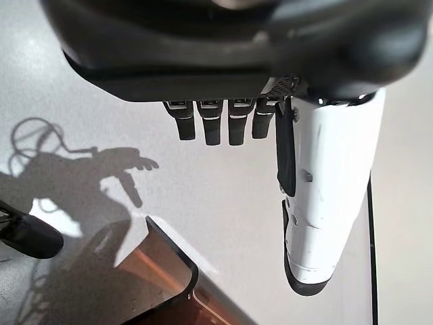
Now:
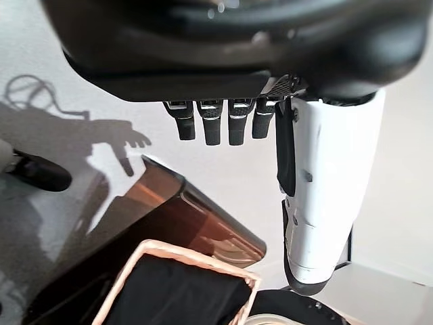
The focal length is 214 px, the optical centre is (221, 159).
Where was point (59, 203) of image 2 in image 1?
[42, 272]
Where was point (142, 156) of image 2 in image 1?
[146, 218]
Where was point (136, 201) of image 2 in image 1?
[131, 273]
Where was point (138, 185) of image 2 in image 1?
[136, 252]
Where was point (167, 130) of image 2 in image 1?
[177, 190]
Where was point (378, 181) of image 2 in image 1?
[406, 257]
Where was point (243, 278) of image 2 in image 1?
out of view
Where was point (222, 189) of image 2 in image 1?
[232, 260]
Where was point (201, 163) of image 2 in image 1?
[210, 228]
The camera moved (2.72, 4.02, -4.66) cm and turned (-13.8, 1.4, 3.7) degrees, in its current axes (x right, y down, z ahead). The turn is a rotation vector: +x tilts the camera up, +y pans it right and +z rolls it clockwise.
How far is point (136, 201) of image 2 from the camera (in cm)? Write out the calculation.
In image 1: (131, 273)
Lens distortion: small
Corrected for the turn = (131, 273) rotated by (13.8, -1.4, -3.7) degrees = (139, 219)
Parallax in y = 219 - 201 = 18 px
Pixels from centre = 219 - 159 = 60 px
Depth = (focal length · move down - pixels from centre · move ahead) / parallax = (214 · 4.02 - 60 · (-4.66)) / 18 = (860.28 - (-279.6)) / 18 = 1139.88 / 18 = 63.3 cm
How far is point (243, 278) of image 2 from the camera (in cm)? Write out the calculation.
In image 1: out of view, so can't triangulate
Depth ≈ 37.0 cm
